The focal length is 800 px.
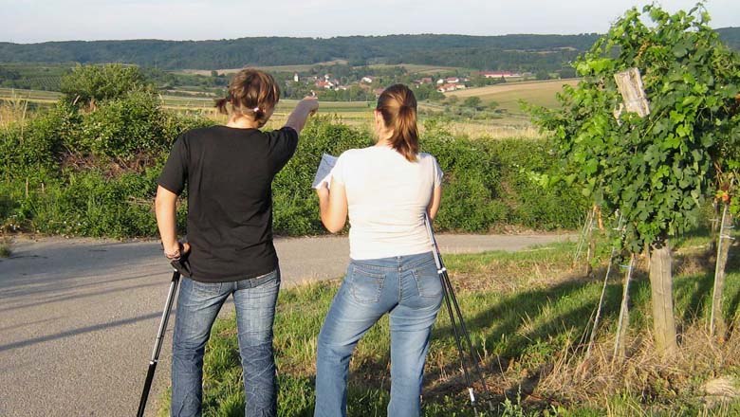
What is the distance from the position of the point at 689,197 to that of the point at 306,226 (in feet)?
27.8

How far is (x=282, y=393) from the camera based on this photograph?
4949mm

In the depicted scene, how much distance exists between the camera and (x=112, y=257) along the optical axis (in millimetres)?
10453

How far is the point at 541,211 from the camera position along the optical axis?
16547 mm

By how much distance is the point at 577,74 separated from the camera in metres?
6.35

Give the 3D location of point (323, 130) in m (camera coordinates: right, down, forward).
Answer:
(-0.87, -1.49, 15.16)

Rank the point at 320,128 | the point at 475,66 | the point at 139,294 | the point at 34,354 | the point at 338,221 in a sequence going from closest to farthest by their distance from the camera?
the point at 338,221 < the point at 34,354 < the point at 139,294 < the point at 320,128 < the point at 475,66

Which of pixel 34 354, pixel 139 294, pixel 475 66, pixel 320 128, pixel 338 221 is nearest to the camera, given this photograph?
pixel 338 221

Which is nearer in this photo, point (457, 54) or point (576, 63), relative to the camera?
point (576, 63)

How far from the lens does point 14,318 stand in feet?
23.3

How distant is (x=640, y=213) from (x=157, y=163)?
379 inches

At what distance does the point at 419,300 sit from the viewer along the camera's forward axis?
156 inches

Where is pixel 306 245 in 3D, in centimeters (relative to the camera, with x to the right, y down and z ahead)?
(-98, 58, 1245)

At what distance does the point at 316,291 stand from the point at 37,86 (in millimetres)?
20333

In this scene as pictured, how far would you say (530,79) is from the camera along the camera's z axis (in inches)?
1793

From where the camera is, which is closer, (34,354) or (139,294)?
(34,354)

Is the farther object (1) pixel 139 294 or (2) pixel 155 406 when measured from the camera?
(1) pixel 139 294

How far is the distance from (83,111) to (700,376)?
11788mm

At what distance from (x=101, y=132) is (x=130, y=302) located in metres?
6.03

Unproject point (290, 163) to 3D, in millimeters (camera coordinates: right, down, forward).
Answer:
(-1413, -804, 14242)

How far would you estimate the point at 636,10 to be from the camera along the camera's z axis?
19.6 ft

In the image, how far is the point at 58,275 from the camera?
908 cm

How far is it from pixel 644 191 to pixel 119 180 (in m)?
9.28
